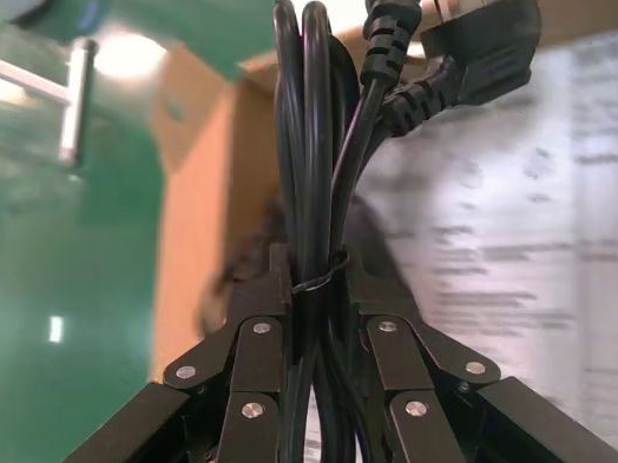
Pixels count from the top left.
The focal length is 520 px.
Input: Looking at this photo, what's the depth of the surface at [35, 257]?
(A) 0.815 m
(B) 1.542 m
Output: B
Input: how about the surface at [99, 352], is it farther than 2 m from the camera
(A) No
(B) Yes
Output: A
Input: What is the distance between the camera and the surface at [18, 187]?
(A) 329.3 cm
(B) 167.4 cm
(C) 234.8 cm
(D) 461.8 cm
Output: B
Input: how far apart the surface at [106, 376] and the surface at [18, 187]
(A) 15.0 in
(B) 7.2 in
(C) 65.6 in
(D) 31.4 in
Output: D
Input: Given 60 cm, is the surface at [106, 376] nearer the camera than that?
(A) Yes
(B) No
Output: B
